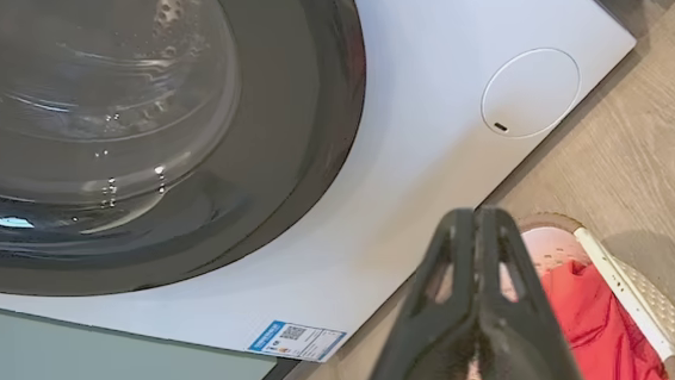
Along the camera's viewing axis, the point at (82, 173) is 24 inches out.
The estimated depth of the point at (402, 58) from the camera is 21 inches.
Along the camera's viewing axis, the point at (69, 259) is 24 inches out.
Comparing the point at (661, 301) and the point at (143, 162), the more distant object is the point at (143, 162).
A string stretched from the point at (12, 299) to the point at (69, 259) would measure 4 inches.
